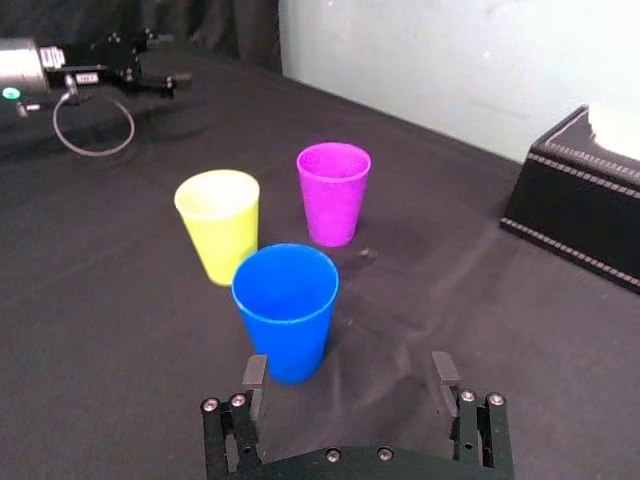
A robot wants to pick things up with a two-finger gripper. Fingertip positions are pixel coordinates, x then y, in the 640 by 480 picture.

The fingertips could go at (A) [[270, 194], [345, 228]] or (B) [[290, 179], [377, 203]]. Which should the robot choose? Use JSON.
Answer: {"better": "B", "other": "slips"}

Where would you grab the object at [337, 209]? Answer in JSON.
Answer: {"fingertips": [[286, 187], [379, 191]]}

